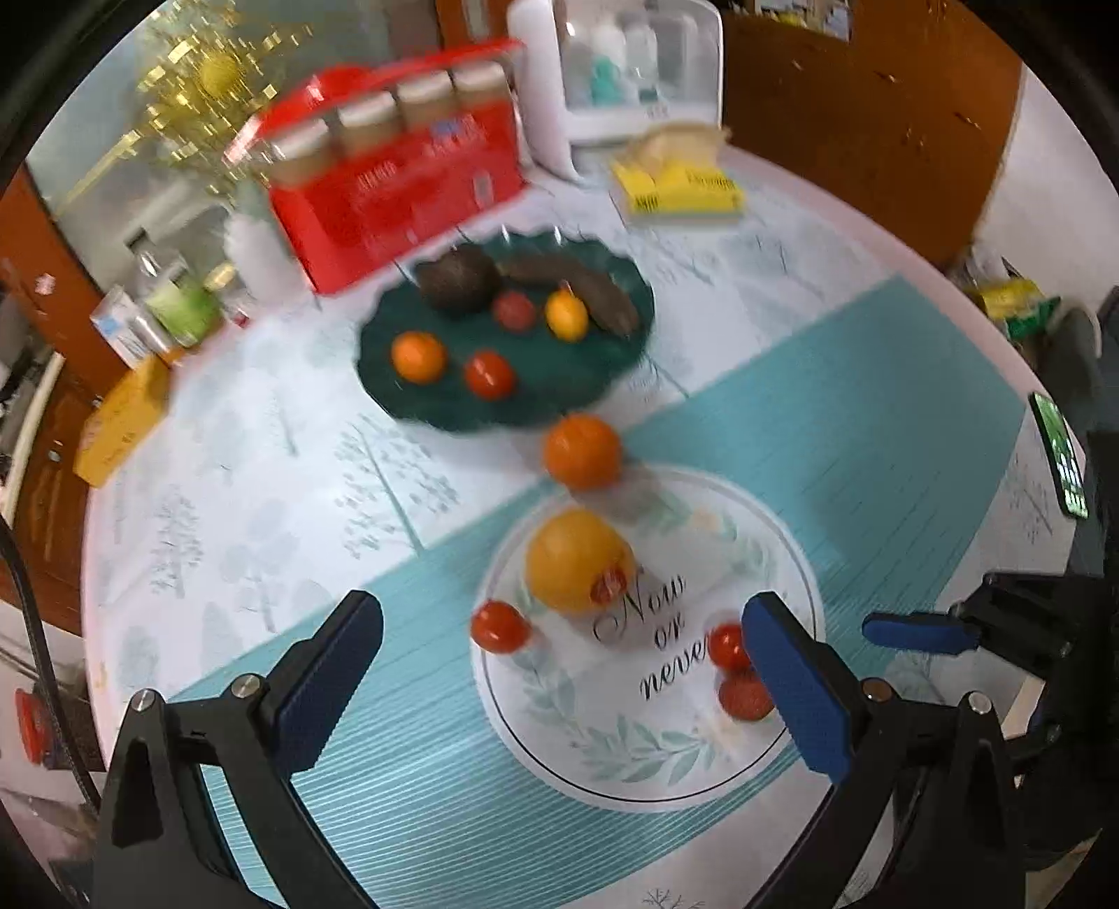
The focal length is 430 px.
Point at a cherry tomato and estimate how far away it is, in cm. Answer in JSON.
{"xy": [499, 629], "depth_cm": 20.8}
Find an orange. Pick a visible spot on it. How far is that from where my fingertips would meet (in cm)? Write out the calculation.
Where the fingertips would meet: pixel (556, 585), depth ≈ 13.1 cm
Orange: pixel (580, 446), depth ≈ 24.1 cm
Ahead = object depth - fingertip depth = 24.1 - 13.1 = 11.0 cm
Right of the fingertips ≈ 1.4 cm
Down from the fingertips ≈ -5.0 cm
Straight-line distance = sqrt(ahead^2 + right^2 + down^2) = sqrt(11.0^2 + 1.4^2 + (-5.0)^2) = 12.2 cm
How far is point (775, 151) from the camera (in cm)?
133.9
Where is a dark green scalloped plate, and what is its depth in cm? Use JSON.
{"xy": [561, 377], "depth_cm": 30.3}
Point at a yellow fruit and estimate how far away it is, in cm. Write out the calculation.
Location: (580, 563)
Edges: (537, 531), (615, 599)
Apparent span = sqrt((615 - 537)^2 + (599 - 531)^2) = 103 px
Actual span ≈ 5.1 cm
Depth = focal length * actual span / apparent span = 430 * 5.1 / 103 = 21.3 cm
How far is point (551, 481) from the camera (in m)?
0.271
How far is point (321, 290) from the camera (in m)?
0.398
